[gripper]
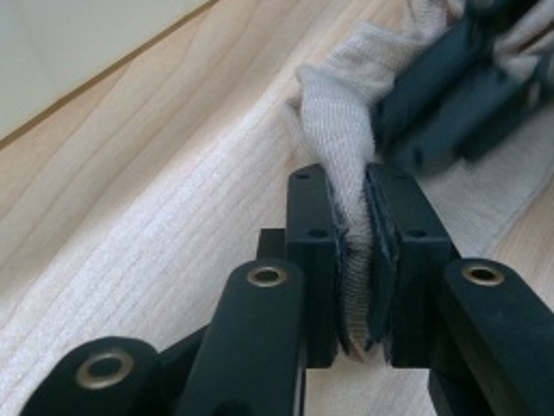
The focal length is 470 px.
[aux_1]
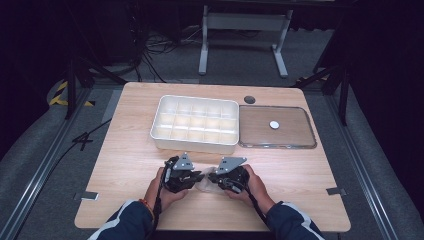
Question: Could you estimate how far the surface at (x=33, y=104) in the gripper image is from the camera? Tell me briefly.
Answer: Depth: 6.0 inches.

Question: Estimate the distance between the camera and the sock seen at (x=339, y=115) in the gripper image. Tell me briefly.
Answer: 4.3 inches or so.

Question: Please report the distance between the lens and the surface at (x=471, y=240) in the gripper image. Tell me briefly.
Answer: Looks like 5.6 inches.

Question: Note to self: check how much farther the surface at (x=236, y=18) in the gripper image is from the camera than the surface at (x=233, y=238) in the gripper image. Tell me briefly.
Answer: 1.9 inches, approximately.

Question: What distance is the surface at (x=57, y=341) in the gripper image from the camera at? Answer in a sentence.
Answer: I'd say 5.0 inches.

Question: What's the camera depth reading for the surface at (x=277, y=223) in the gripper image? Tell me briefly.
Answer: About 5.7 inches.

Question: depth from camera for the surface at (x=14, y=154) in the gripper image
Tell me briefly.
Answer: Looks like 6.1 inches.

